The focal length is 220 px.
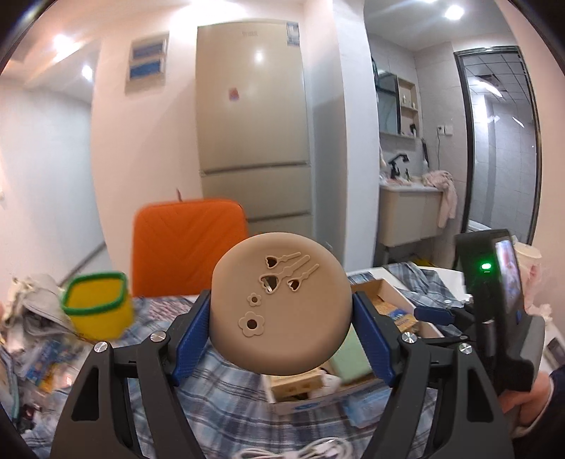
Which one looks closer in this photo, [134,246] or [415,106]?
[134,246]

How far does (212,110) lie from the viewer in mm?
811

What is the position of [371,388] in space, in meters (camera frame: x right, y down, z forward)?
(0.104, 0.176, 0.189)

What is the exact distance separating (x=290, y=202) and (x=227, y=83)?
2.134 ft

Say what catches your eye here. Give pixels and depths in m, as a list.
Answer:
- checked shirt [226, 385]: 0.227 m

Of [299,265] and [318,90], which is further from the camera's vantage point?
[318,90]

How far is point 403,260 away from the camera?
2.037 meters

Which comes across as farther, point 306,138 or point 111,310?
point 306,138

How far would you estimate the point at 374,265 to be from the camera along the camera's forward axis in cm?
189.2

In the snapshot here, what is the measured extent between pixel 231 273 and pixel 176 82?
5.261 feet

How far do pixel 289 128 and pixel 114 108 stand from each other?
4.259 feet

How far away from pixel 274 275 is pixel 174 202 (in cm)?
50.4

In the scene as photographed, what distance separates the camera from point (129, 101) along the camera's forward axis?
3.357ft

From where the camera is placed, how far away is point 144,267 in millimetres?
512

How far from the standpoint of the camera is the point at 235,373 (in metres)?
0.248

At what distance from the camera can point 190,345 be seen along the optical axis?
0.075 meters

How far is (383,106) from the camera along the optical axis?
1475 mm

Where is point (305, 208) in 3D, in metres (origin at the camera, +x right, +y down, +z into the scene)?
(0.120, -0.133, 1.069)
